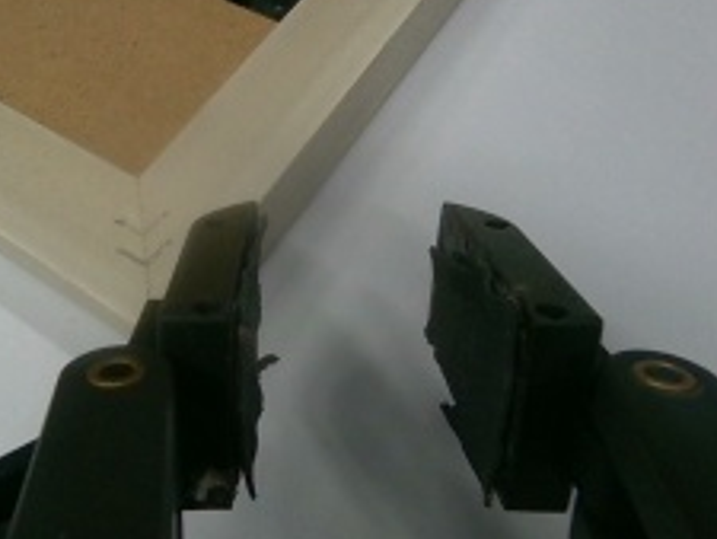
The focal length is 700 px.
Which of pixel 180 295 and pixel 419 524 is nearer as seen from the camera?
pixel 180 295

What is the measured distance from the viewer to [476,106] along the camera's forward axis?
0.511 feet

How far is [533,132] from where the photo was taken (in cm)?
15.3

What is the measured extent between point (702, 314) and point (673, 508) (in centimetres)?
8.5

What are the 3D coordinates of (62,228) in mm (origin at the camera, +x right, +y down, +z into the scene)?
(-46, -6, 103)

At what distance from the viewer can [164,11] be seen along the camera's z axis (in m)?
0.154

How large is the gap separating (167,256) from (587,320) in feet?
0.187

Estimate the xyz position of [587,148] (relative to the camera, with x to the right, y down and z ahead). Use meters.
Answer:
(0.048, -0.026, 0.150)

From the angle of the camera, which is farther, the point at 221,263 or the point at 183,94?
the point at 183,94

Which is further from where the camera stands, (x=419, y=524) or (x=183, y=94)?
(x=183, y=94)

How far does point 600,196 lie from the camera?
0.475 ft

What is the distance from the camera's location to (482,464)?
0.084 m

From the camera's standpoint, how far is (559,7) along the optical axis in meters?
0.170

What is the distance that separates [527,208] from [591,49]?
0.157ft

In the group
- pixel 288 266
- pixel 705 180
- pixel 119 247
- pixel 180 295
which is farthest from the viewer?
pixel 705 180

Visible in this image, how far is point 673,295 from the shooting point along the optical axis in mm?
135

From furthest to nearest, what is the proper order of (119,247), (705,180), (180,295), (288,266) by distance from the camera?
(705,180) > (288,266) > (119,247) > (180,295)

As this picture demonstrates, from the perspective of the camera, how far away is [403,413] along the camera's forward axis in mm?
124

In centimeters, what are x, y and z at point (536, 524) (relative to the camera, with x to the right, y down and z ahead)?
(2.8, 4.0, 11.6)

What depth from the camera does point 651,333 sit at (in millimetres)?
131

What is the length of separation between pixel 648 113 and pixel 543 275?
0.294ft

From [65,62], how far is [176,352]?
104mm
